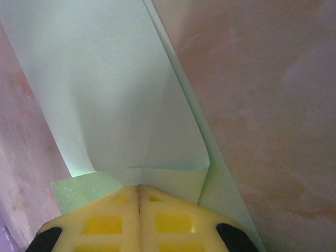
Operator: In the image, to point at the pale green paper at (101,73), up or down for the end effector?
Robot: up
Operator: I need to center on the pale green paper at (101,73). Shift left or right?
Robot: left
